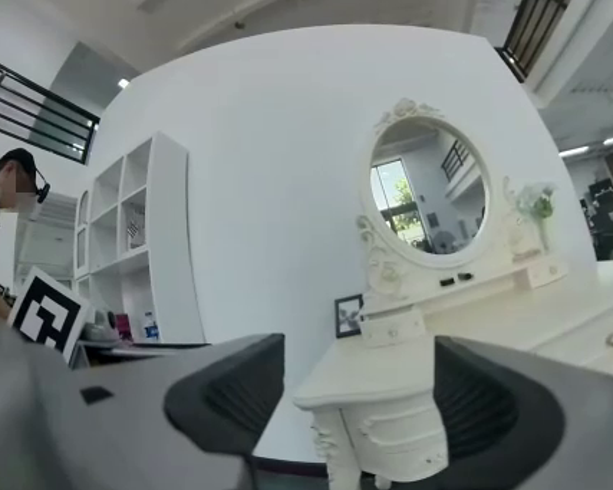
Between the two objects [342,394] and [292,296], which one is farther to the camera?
[292,296]

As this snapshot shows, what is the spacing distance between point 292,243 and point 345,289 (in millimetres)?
293

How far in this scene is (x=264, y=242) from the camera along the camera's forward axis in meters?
0.977

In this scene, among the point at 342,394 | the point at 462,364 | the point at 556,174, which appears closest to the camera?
the point at 462,364

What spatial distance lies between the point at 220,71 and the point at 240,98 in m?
0.430

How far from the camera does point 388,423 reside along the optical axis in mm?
320

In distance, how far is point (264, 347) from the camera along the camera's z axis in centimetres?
8.6

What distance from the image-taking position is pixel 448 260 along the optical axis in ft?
2.097

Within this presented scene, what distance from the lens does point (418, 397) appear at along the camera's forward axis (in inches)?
12.03

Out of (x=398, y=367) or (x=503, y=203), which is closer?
(x=398, y=367)

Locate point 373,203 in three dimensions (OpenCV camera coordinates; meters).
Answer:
(0.243, -0.151, 0.749)

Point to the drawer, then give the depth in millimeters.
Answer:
(392, 326), 516 millimeters

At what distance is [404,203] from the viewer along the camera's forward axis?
751 millimetres

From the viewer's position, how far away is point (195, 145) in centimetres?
121.6

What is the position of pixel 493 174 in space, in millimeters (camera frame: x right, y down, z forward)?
(685, -258, 588)

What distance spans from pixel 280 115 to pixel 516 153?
1.129 m

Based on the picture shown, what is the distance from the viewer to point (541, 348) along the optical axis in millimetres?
234

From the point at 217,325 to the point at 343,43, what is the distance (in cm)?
164.5
